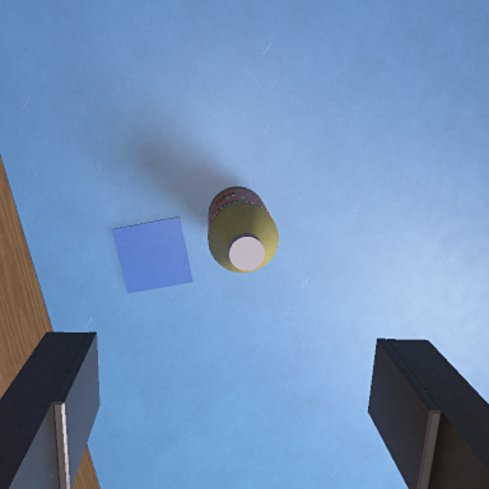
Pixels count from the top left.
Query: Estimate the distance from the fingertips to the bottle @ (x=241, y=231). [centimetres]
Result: 30.8
